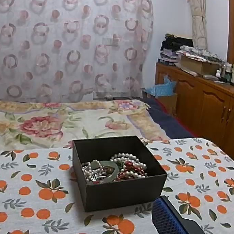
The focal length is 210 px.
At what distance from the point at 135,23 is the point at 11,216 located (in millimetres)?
2241

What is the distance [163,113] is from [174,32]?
1.372m

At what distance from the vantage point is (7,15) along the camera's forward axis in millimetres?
1674

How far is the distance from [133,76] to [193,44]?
80.5cm

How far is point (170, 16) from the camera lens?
7.377 feet

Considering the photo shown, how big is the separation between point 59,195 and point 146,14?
226.8 centimetres

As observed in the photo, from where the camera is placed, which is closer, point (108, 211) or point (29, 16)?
point (108, 211)

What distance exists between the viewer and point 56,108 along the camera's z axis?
1402 millimetres

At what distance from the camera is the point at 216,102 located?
1599 millimetres

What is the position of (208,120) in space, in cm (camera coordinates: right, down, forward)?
(79.8, 1.0, 168.4)

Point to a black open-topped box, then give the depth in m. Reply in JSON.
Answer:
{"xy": [118, 173], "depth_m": 0.348}

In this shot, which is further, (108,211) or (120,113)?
(120,113)

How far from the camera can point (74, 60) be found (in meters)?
2.098

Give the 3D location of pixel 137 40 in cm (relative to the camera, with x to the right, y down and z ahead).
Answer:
(25.0, -84.2, 220.3)

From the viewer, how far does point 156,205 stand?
0.109 metres

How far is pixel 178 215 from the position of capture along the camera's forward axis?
92mm

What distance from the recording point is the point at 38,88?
206.0cm

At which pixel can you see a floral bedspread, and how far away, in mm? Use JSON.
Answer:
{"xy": [49, 123], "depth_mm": 1190}

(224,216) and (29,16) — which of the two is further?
(29,16)
